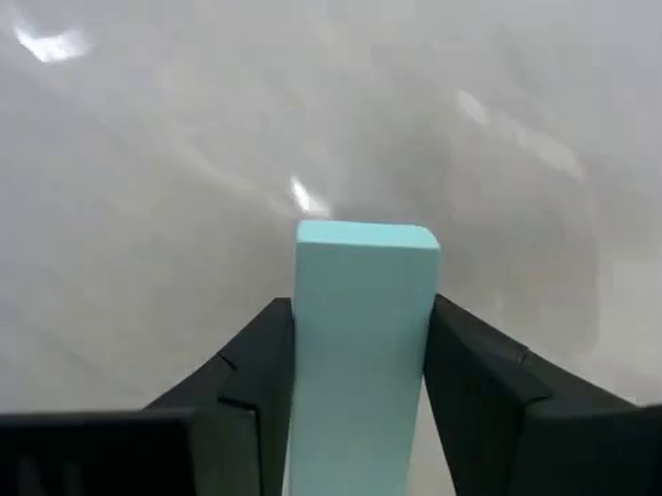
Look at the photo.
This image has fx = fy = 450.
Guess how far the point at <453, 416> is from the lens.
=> roughly 8.7 cm
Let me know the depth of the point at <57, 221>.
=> roughly 14.5 cm
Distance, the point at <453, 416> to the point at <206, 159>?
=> roughly 9.7 cm
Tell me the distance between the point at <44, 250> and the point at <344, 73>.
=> roughly 11.4 cm
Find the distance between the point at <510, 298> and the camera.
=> roughly 12.7 cm
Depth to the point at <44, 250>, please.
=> roughly 14.8 cm
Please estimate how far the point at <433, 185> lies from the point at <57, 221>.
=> roughly 12.1 cm
